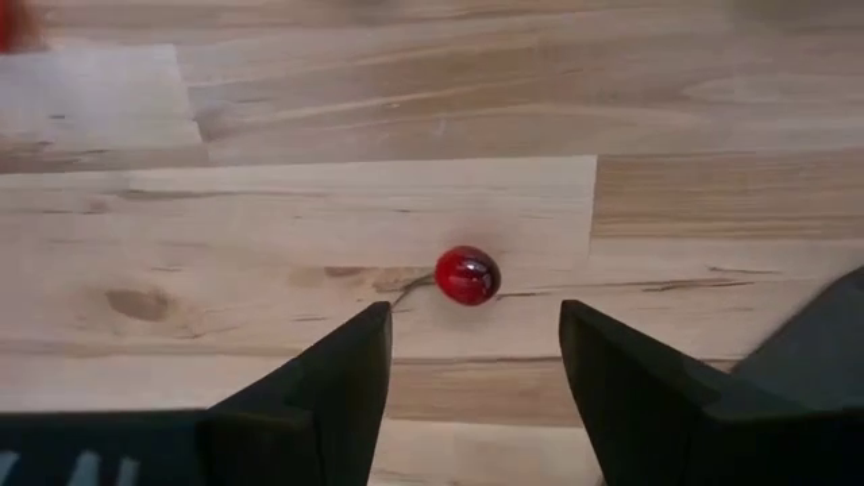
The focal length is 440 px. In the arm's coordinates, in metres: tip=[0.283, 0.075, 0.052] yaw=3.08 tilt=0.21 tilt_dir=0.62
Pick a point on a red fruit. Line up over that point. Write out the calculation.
Red fruit: at (466, 269)
Where the gripper would land: (497, 213)
Error right in the picture ≈ -0.009 m
Error up in the picture ≈ -0.016 m
Picture right, in the arm's axes = (cos(yaw), sin(yaw)) = (cos(3.08), sin(3.08)) = (-0.998, 0.062)
Picture up, in the arm's axes = (-sin(yaw), cos(yaw)) = (-0.062, -0.998)
Move = error right × picture right + error up × picture up = -0.009 × (-0.998, 0.062) + (-0.016) × (-0.062, -0.998) = (0.010, 0.015) m
New position = tip + move = (0.283, 0.075) + (0.010, 0.015) = (0.293, 0.090) m
Length of the move = √(0.010² + 0.015²) = 0.018 m
Already lined up (within 0.02 m)? 0.018 < 0.02, so yes
